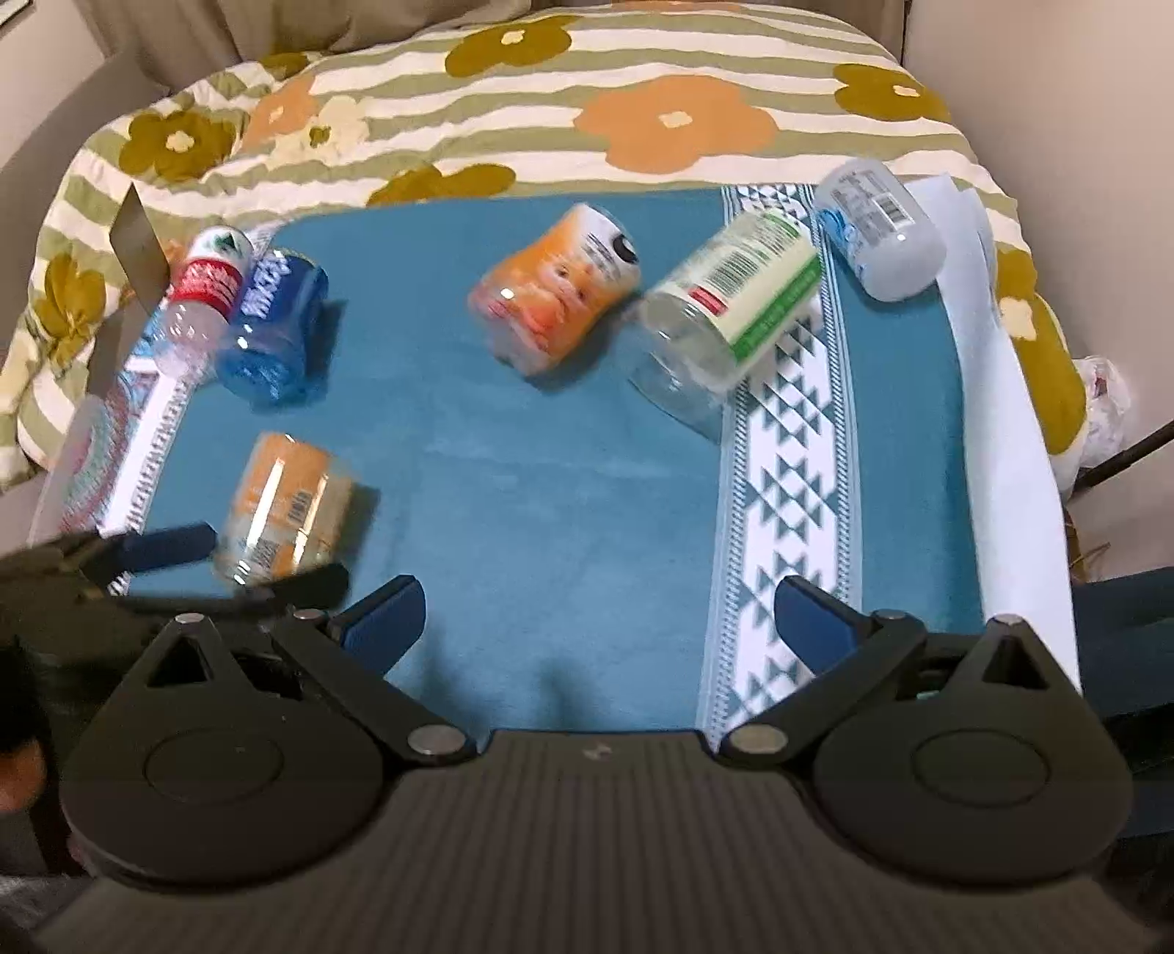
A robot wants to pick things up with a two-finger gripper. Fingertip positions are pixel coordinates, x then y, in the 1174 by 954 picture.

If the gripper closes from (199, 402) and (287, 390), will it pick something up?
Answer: No

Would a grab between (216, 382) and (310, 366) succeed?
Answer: Yes

